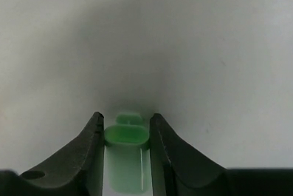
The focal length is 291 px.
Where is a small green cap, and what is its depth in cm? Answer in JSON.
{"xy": [128, 165], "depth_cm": 14.5}
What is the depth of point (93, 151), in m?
0.094
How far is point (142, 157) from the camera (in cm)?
14.2
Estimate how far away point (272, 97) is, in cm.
13.1
